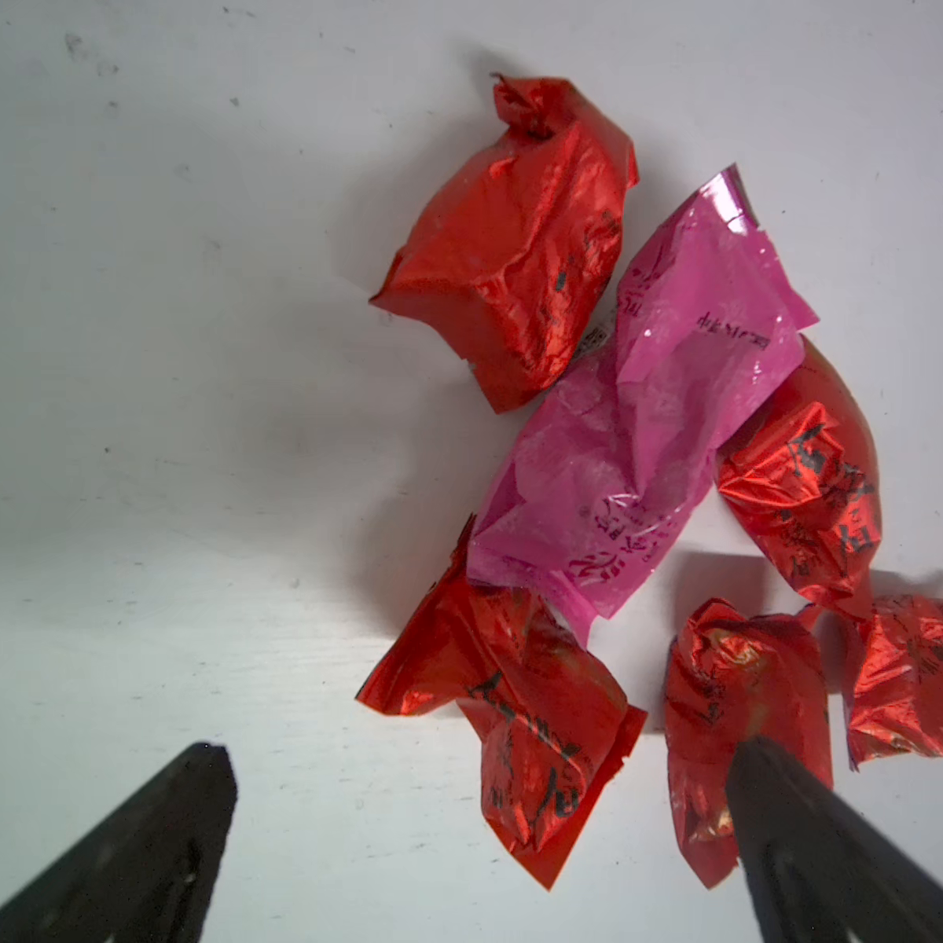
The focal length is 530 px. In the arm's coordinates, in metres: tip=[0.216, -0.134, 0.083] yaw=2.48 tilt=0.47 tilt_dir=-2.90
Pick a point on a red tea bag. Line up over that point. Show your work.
Red tea bag: pixel (501, 269)
Going straight down, the gripper lands at: (444, 669)
Gap right in the image ≈ 0.016 m
Gap up in the image ≈ 0.091 m
Image right, in the arm's axes = (cos(yaw), sin(yaw)) = (cos(2.48), sin(2.48)) = (-0.789, 0.614)
Image up, in the arm's axes = (-sin(yaw), cos(yaw)) = (-0.614, -0.789)
Move = gap right * image right + gap up * image up = 0.016 * (-0.789, 0.614) + 0.091 * (-0.614, -0.789) = (-0.068, -0.062) m
New position = tip + move = (0.216, -0.134) + (-0.068, -0.062) = (0.148, -0.196) m
Distance to move = sqrt((-0.068)^2 + (-0.062)^2) = 0.092 m
Lined up before moving (within 0.02 m)? 0.092 >= 0.02, so no
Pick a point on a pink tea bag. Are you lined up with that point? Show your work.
Pink tea bag: pixel (606, 476)
Going straight down, the gripper lands at: (444, 669)
Gap right in the image ≈ 0.042 m
Gap up in the image ≈ 0.043 m
Image right, in the arm's axes = (cos(yaw), sin(yaw)) = (cos(2.48), sin(2.48)) = (-0.789, 0.614)
Image up, in the arm's axes = (-sin(yaw), cos(yaw)) = (-0.614, -0.789)
Move = gap right * image right + gap up * image up = 0.042 * (-0.789, 0.614) + 0.043 * (-0.614, -0.789) = (-0.060, -0.008) m
New position = tip + move = (0.216, -0.134) + (-0.060, -0.008) = (0.156, -0.142) m
Distance to move = sqrt((-0.060)^2 + (-0.008)^2) = 0.061 m
Lined up (within 0.02 m)? 0.061 >= 0.02, so no
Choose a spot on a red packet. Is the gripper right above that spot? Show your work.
Red packet: pixel (747, 669)
Going straight down, the gripper lands at: (444, 669)
Gap right in the image ≈ 0.106 m
Gap up in the image ≈ -0.022 m
Image right, in the arm's axes = (cos(yaw), sin(yaw)) = (cos(2.48), sin(2.48)) = (-0.789, 0.614)
Image up, in the arm's axes = (-sin(yaw), cos(yaw)) = (-0.614, -0.789)
Move = gap right * image right + gap up * image up = 0.106 * (-0.789, 0.614) + (-0.022) * (-0.614, -0.789) = (-0.070, 0.082) m
New position = tip + move = (0.216, -0.134) + (-0.070, 0.082) = (0.146, -0.052) m
Distance to move = sqrt((-0.070)^2 + 0.082^2) = 0.108 m
Lined up (within 0.02 m)? 0.108 >= 0.02, so no
